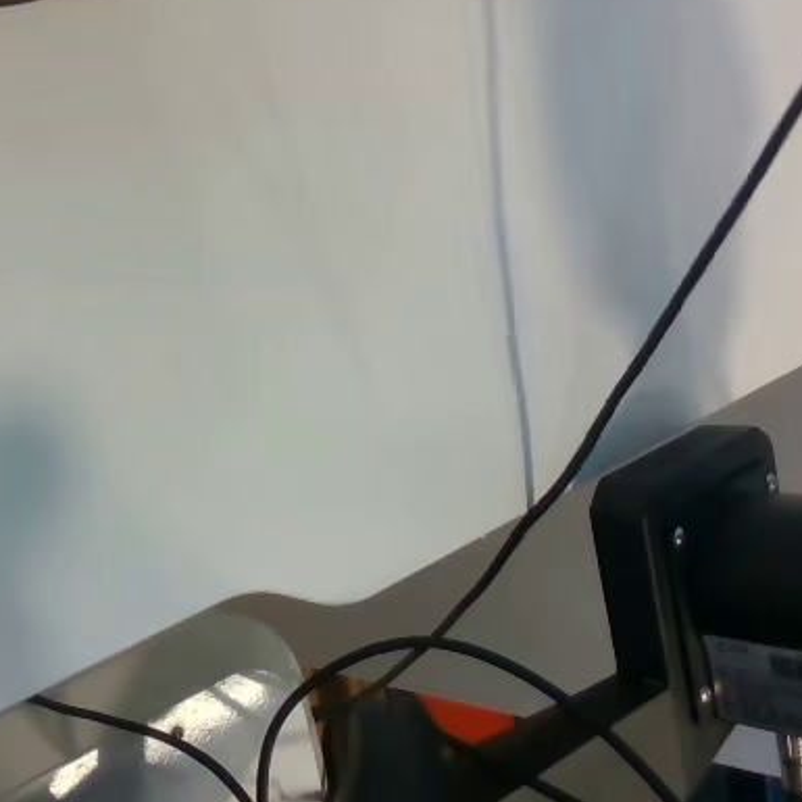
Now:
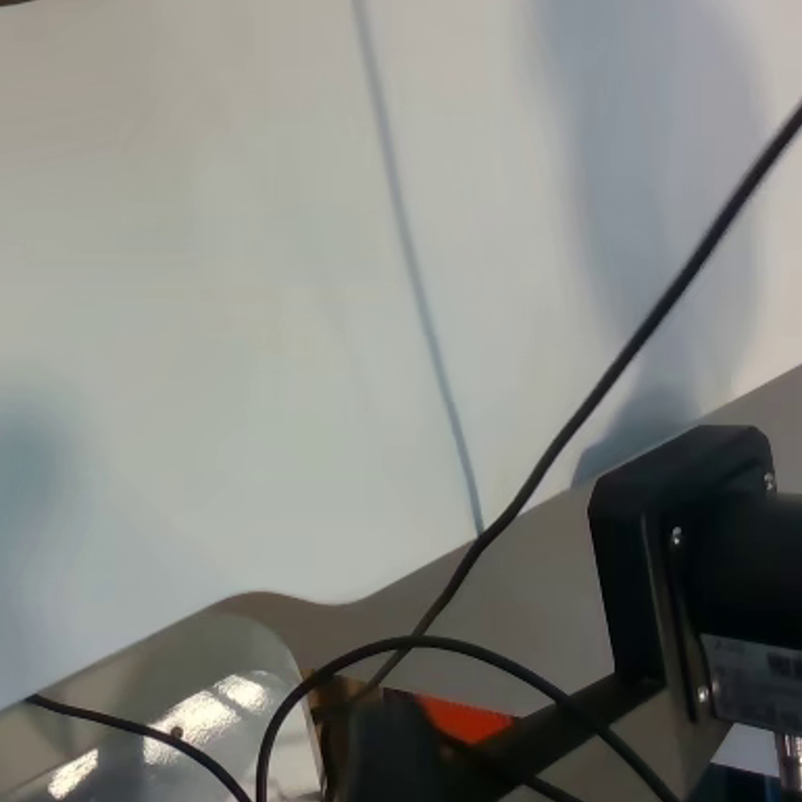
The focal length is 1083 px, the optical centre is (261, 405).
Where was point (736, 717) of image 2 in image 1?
[738, 718]
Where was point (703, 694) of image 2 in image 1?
[705, 695]
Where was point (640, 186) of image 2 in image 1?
[643, 185]
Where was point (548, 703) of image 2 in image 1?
[550, 703]
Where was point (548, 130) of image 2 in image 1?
[551, 129]
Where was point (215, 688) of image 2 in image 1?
[216, 687]
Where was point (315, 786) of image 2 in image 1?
[316, 786]
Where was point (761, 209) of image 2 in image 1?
[763, 208]
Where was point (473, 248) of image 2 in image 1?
[476, 248]
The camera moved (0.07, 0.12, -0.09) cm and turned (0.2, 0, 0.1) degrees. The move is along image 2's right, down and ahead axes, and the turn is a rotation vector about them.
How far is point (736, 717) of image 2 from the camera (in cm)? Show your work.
In image 1: (738, 718)
Lens distortion: small
Corrected for the turn = (738, 718) rotated by (-0.2, 0, -0.1) degrees = (739, 721)
Shift in y = 721 - 717 = 4 px, too small to triangulate
Depth ≈ 38.5 cm
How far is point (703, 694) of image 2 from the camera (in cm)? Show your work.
In image 1: (705, 695)
Lens distortion: small
Corrected for the turn = (705, 695) rotated by (-0.2, 0, -0.1) degrees = (706, 698)
Shift in y = 698 - 694 = 4 px, too small to triangulate
Depth ≈ 38.6 cm
